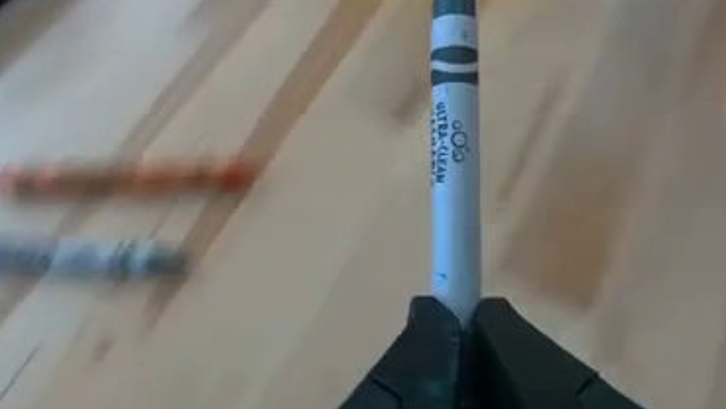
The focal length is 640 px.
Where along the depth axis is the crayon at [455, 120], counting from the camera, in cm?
Approximately 10.7 cm.
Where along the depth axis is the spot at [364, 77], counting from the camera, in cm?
Approximately 27.4 cm.
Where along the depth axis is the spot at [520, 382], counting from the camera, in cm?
Approximately 7.2 cm.
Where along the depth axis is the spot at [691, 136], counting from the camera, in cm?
Approximately 26.6 cm.
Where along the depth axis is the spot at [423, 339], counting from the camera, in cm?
Approximately 8.5 cm.
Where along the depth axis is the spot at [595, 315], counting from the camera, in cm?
Approximately 22.2 cm.
